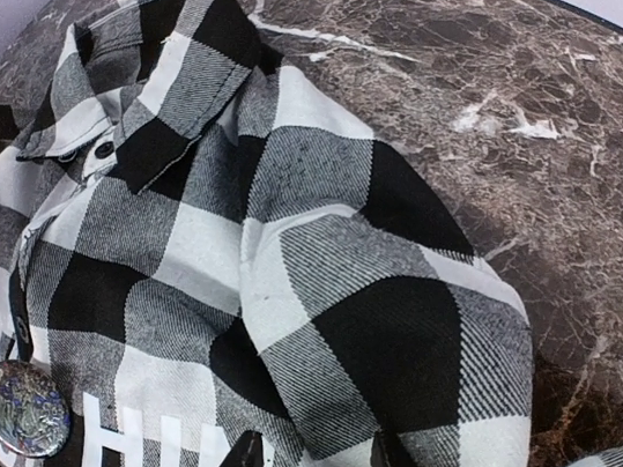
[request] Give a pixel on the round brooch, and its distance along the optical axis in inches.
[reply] [26, 408], 4.9 inches
